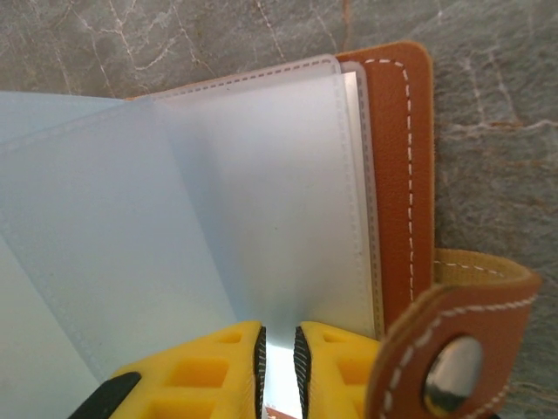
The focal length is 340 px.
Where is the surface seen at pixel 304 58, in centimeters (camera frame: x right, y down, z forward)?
(0.5, -3.3, 7.5)

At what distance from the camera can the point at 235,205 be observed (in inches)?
3.66

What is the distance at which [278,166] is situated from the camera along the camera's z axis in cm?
8.3

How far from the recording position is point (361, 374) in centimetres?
7.0

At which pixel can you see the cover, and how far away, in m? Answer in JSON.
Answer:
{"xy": [405, 175], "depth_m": 0.070}

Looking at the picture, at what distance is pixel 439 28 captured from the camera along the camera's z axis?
62 mm

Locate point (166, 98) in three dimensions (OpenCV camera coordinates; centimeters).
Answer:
(-3.2, -3.0, 9.4)

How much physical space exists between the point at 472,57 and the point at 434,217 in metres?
0.03

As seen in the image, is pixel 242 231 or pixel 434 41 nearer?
pixel 434 41

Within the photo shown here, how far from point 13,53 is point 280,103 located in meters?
0.12

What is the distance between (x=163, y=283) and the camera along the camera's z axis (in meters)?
0.10

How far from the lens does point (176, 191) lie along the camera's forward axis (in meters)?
0.10

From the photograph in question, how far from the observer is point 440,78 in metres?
0.06

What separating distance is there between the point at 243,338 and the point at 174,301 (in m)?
0.03

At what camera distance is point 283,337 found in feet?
0.33

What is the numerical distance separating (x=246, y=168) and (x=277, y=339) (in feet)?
0.17

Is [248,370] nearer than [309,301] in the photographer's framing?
Yes
